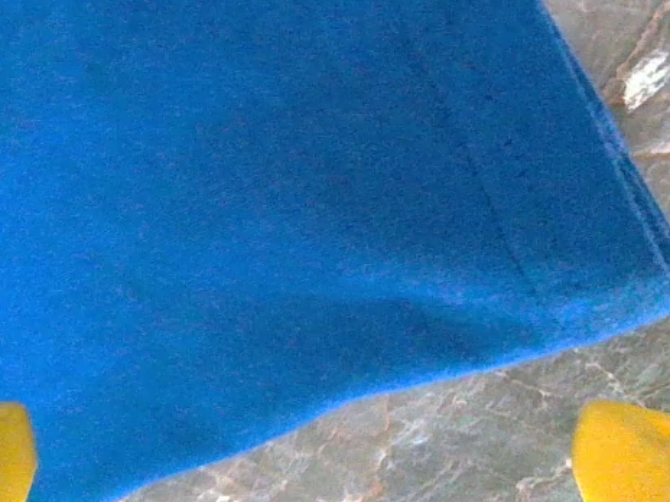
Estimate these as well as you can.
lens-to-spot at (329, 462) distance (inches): 6.0
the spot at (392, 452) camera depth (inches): 5.8
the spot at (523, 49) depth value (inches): 3.5
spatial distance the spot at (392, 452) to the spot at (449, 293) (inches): 2.4
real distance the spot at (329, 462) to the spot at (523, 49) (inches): 4.4
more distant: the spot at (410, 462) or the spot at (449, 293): spot at (410, 462)
